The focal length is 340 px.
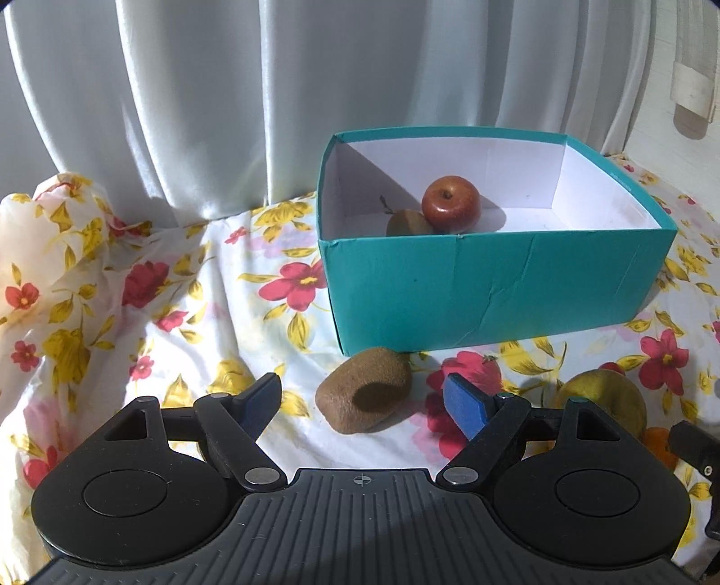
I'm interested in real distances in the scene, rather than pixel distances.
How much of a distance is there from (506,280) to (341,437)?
0.15 m

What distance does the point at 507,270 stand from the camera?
19.4 cm

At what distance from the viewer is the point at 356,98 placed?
0.38 m

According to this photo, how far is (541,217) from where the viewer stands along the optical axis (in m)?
0.37

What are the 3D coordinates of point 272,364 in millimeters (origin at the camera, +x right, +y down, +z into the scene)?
(-70, 53, 258)

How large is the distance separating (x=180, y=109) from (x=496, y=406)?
1.338 ft

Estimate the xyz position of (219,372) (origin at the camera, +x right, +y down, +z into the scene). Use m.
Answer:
(-0.110, 0.059, 0.243)

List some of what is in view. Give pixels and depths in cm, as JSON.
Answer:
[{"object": "kiwi", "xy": [407, 224], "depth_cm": 31.5}, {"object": "red apple", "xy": [451, 204], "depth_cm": 32.2}, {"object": "pale curtain", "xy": [225, 113], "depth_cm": 33.2}, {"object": "teal box", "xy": [495, 288], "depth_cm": 20.5}]

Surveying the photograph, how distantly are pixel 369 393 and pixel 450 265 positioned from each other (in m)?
0.09

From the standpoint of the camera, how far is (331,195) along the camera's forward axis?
0.972 ft

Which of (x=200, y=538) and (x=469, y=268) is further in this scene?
(x=469, y=268)

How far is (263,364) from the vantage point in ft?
0.85

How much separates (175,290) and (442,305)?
0.930ft

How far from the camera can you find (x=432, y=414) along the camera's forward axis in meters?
0.22

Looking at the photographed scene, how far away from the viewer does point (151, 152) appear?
0.33 metres

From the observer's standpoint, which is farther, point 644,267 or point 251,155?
point 251,155

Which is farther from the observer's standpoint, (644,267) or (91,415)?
(91,415)

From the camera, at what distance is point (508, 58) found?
36.4 centimetres
